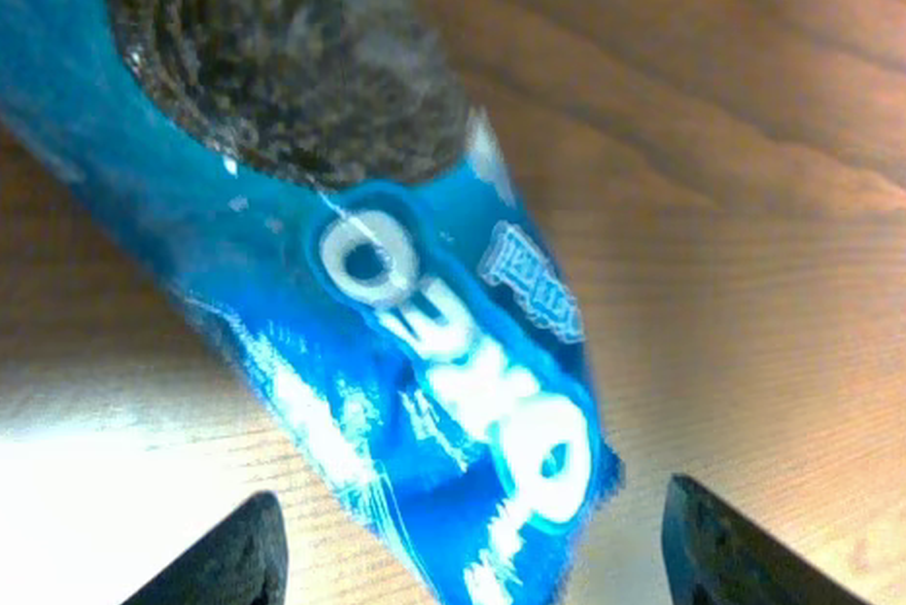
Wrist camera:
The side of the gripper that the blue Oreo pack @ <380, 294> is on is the left.
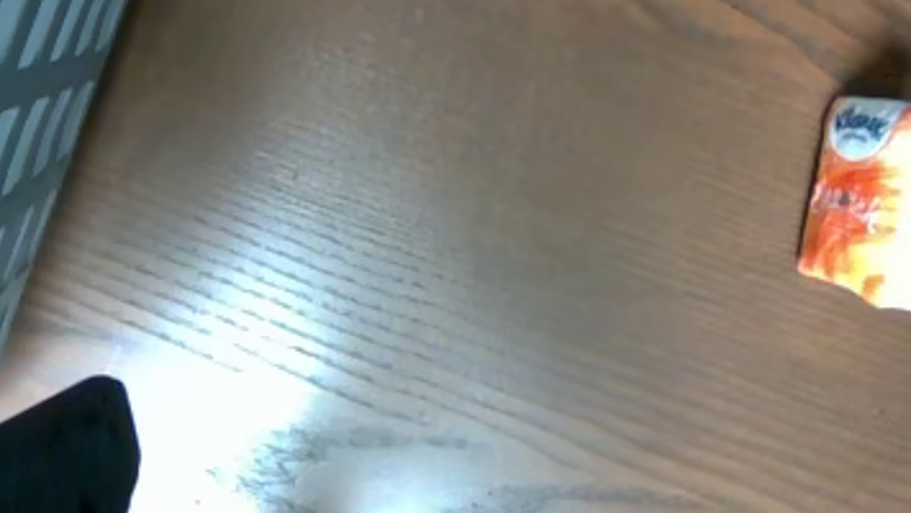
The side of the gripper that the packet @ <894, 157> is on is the right.
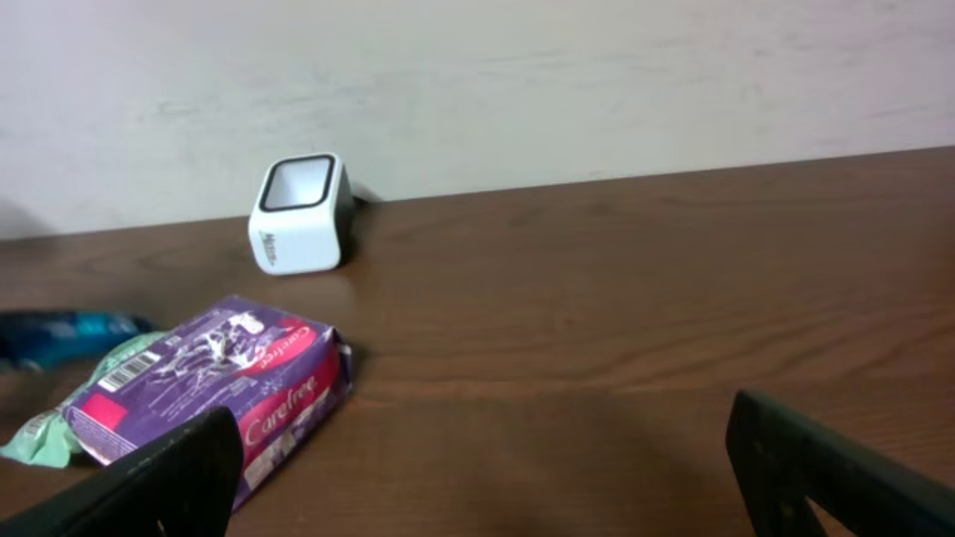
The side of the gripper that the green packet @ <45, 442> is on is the left.
